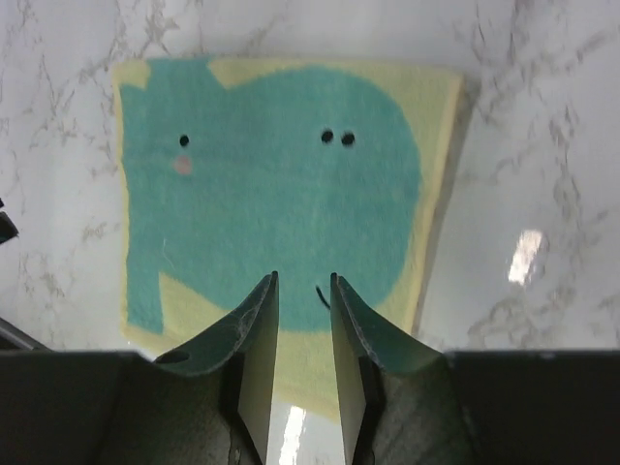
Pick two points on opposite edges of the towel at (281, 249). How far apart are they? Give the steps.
Real size ≈ 23.8 cm
Opposite edges: (277, 394), (288, 59)
Size in the image = √((288 - 277)² + (394 - 59)²) = 335 px
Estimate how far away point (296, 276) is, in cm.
25.7
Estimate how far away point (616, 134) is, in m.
0.18
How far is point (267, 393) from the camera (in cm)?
10.9
